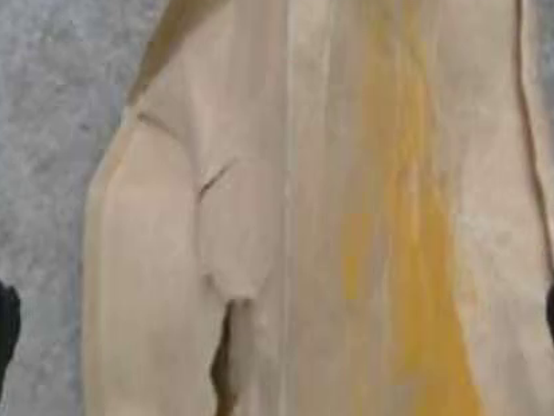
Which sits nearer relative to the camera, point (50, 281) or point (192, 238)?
point (192, 238)

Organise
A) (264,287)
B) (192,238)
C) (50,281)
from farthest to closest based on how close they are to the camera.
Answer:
(50,281) > (192,238) > (264,287)

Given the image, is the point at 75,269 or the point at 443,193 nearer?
the point at 443,193

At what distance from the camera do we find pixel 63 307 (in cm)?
18.8

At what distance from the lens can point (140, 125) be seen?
19.6 cm

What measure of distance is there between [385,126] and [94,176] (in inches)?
3.86

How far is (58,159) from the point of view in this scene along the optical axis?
0.673ft

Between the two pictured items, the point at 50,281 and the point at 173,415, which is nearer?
the point at 173,415

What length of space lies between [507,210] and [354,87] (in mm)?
38

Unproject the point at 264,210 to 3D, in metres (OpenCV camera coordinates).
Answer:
(-0.003, 0.001, 0.136)

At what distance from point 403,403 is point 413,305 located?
0.61 inches

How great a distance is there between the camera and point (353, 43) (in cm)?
14.1

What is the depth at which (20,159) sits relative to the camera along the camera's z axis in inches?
8.02

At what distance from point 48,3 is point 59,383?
102 millimetres

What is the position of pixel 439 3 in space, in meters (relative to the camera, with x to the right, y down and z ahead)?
(0.036, -0.034, 0.156)

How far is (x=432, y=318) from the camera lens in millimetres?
128

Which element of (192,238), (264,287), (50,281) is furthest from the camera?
(50,281)

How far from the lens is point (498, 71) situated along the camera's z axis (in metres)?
0.157

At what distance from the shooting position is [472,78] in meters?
0.153

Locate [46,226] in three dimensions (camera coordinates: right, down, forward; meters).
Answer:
(-0.071, 0.004, 0.196)

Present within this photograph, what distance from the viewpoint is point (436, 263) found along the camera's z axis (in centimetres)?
13.3

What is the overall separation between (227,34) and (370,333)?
0.230ft

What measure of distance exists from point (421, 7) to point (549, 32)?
0.363ft
